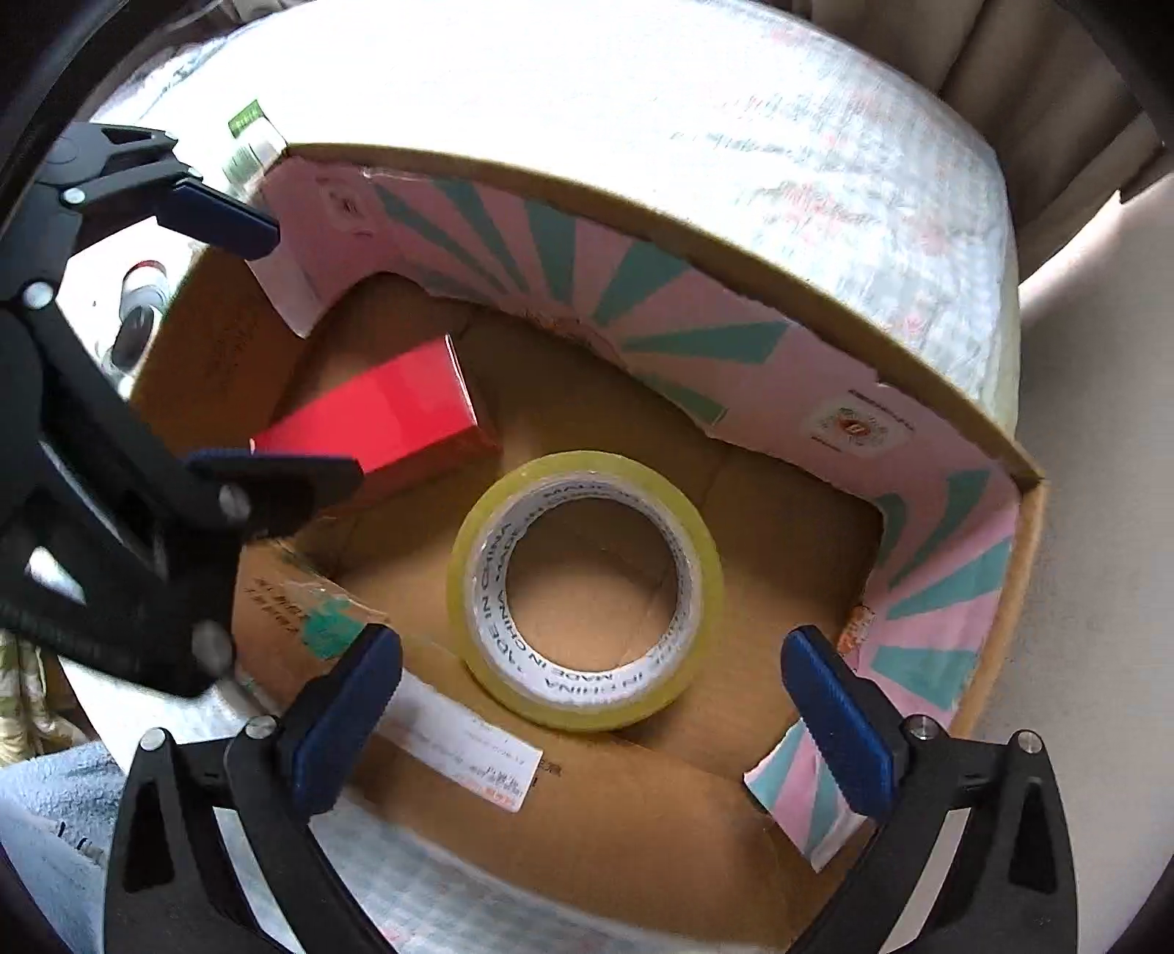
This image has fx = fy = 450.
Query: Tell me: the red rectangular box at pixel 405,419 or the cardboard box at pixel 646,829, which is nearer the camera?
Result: The cardboard box.
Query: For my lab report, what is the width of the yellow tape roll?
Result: 98 mm.
